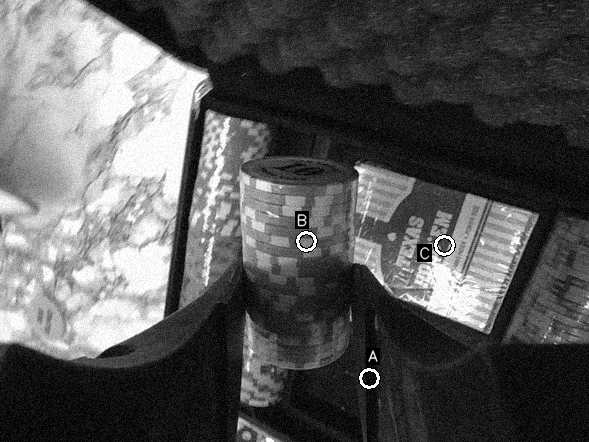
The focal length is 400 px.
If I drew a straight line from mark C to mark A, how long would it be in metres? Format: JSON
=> {"answer_m": 0.125}
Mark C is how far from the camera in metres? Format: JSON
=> {"answer_m": 0.194}
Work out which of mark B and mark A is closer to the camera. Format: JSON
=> {"answer": "mark A"}
